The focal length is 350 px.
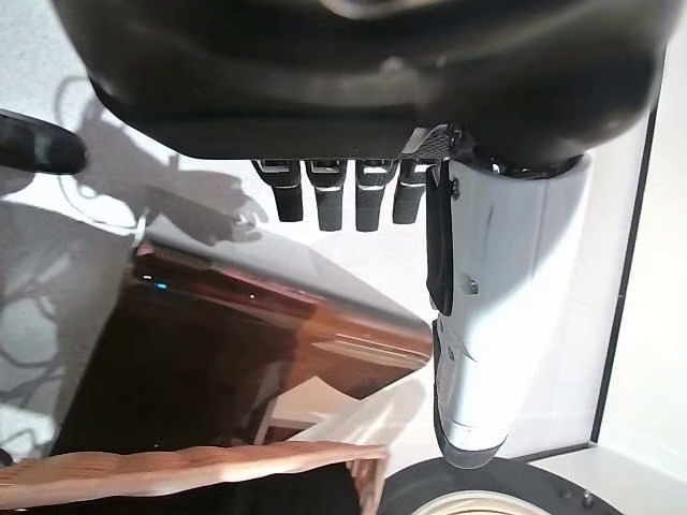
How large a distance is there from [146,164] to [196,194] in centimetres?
7.7

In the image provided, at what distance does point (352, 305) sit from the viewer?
285mm

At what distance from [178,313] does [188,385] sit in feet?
0.318

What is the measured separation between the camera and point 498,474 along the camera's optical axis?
17.29 inches

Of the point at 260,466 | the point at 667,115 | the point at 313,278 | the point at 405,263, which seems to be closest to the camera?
the point at 260,466

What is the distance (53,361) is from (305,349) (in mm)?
426

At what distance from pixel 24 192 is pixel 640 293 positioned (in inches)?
61.70

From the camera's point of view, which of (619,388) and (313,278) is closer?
(313,278)

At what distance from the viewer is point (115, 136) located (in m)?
0.486

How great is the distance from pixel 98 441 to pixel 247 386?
159mm

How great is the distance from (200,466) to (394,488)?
354 mm

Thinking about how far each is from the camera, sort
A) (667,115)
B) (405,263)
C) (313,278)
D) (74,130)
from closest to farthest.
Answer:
1. (313,278)
2. (74,130)
3. (405,263)
4. (667,115)

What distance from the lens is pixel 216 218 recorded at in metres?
0.564

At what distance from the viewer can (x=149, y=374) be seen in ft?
0.815

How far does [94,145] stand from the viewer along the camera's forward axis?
1.559ft

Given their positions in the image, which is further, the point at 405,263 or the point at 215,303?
the point at 405,263

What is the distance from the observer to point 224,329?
0.737ft

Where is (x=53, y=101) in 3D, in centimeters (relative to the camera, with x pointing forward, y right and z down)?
(45.0, -38.1, -19.4)

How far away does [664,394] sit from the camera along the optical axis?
42.62 inches

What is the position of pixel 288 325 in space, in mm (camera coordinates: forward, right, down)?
(241, -43, 50)

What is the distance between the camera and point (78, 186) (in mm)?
471

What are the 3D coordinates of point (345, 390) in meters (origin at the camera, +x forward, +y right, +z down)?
(0.345, -0.006, 0.135)

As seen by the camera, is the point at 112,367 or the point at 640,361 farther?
the point at 640,361
